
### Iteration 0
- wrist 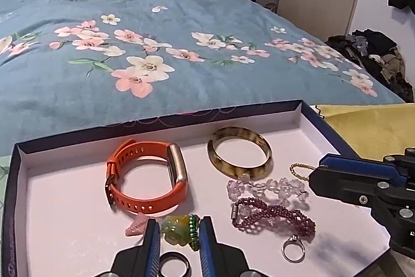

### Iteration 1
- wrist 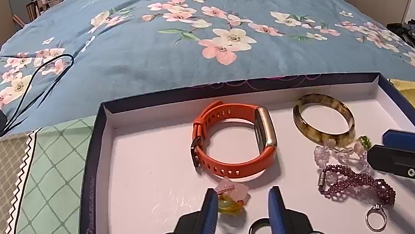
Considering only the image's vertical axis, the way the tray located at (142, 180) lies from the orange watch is down.
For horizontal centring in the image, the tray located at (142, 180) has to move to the right.
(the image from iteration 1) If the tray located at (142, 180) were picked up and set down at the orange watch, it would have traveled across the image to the right.
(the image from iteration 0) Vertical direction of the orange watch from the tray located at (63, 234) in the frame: up
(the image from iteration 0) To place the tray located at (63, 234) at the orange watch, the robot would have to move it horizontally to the right in the image.
